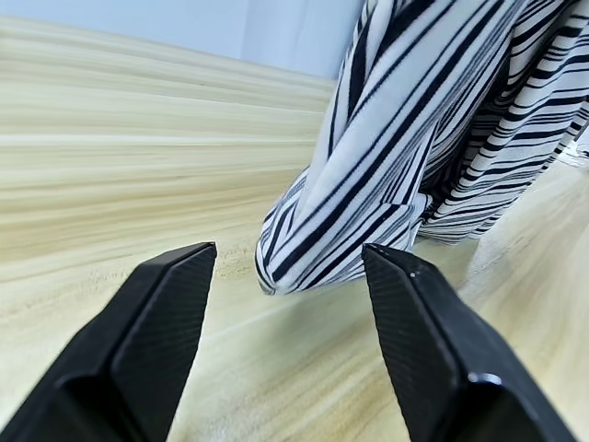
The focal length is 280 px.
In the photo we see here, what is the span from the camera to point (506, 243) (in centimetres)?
28.4

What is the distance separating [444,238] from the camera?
0.24 m

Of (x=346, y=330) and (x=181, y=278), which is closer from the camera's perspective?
(x=181, y=278)

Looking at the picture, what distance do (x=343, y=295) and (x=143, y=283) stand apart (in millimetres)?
122

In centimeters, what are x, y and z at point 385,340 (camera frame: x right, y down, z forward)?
(2.6, 3.0, 8.1)

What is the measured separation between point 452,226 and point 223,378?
196 mm

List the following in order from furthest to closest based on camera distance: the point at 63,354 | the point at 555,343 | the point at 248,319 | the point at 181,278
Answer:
1. the point at 555,343
2. the point at 248,319
3. the point at 181,278
4. the point at 63,354

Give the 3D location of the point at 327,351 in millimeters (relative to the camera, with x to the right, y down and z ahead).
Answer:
(15, 56, 136)

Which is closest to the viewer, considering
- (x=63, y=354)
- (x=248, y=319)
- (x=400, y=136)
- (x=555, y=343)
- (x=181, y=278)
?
(x=63, y=354)

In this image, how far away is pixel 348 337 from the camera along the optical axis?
145 mm

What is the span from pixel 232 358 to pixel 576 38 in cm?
19.5

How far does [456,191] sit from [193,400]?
0.18 metres

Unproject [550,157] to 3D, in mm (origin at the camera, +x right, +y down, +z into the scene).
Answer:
(147, -46, 161)

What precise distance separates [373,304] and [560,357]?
17.3cm

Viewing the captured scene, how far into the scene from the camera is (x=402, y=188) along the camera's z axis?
0.394ft

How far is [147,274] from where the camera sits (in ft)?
0.22

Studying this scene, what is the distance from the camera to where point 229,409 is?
107mm

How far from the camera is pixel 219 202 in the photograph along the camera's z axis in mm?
211

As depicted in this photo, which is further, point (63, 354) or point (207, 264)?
point (207, 264)

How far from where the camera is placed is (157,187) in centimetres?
20.3

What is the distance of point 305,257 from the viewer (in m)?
0.11

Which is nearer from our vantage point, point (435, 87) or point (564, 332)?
point (435, 87)

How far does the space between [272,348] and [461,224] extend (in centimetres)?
17.4
